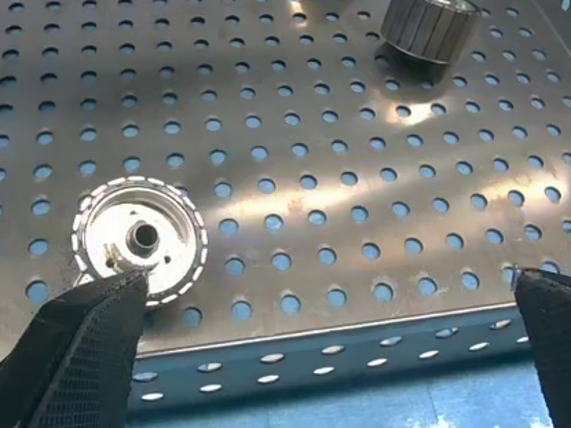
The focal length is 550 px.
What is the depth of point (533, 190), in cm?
21.5
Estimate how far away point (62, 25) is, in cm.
23.9
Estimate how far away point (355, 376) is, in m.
0.177
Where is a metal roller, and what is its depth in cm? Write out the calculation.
Pixel: (429, 22)
Edge pixels: (391, 3), (465, 40)
Span in the image = √((465 - 391)² + (40 - 3)²) = 83 px
True span ≈ 3.5 cm
Depth = focal length × true span / span in the image = 550 × 3.5 / 83 = 23.2 cm
